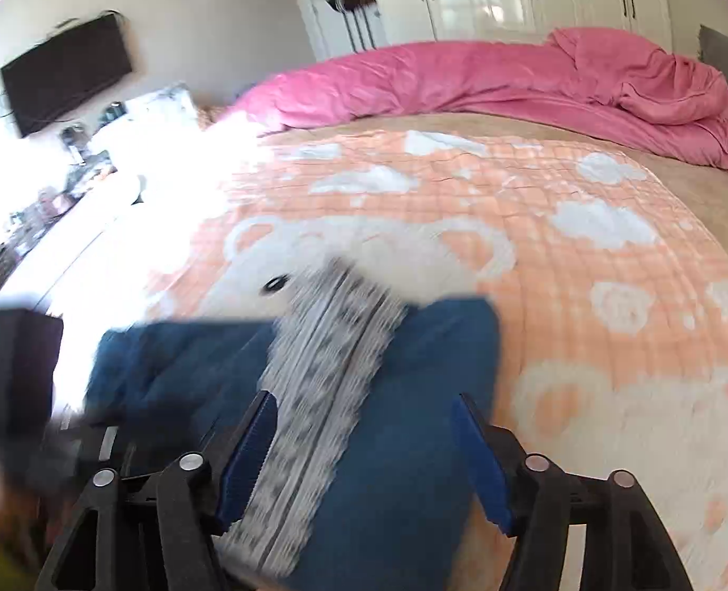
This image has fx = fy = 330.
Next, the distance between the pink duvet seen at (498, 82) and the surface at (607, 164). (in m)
about 0.361 m
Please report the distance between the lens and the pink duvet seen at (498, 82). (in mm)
about 596 mm
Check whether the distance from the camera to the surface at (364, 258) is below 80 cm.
yes
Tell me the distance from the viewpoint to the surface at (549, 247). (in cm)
about 28.9 cm
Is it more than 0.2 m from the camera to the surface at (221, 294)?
yes
